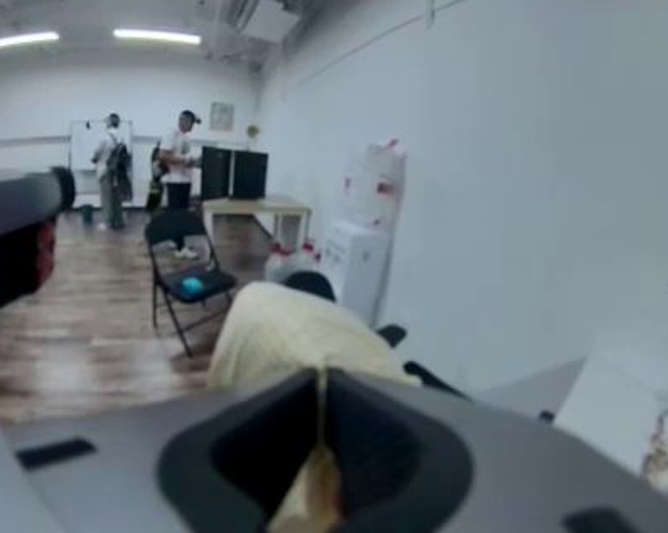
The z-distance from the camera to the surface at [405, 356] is 1.45 metres.
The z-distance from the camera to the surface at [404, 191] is 1.38 metres.
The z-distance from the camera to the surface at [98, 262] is 2.20 metres.
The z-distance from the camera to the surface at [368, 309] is 1.63 metres.
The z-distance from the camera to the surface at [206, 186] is 2.00 metres.
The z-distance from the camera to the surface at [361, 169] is 1.31 metres.
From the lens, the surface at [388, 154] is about 1.30 metres away.
